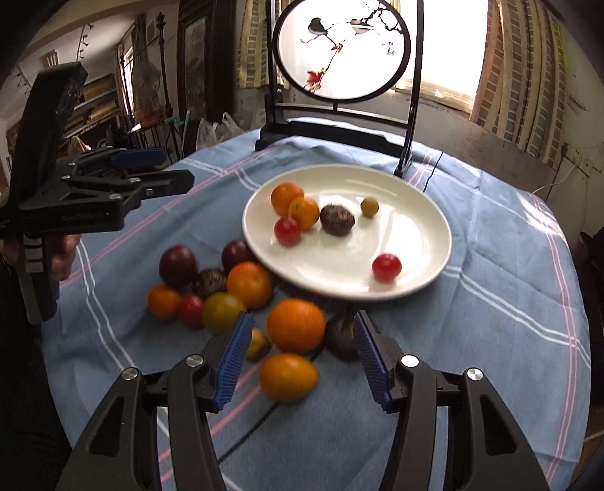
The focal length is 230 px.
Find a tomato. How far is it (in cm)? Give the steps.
Location: (387, 266)
Opposite edges: (386, 253), (386, 282)
Span in pixels = 282 - 253 = 29 px
True span: about 2.8 cm
Depth = focal length * true span / span in pixels = 230 * 2.8 / 29 = 22.2 cm
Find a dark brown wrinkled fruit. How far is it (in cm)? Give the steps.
Location: (336, 219)
Opposite edges: (321, 210), (349, 230)
Span in pixels = sqrt((349 - 321)^2 + (230 - 210)^2) = 34 px
True span: about 4.1 cm
Depth = focal length * true span / span in pixels = 230 * 4.1 / 34 = 27.7 cm
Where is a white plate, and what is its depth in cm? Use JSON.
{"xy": [410, 227], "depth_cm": 28.8}
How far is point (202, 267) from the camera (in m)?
0.247
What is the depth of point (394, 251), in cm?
25.8
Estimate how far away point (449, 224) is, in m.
0.309
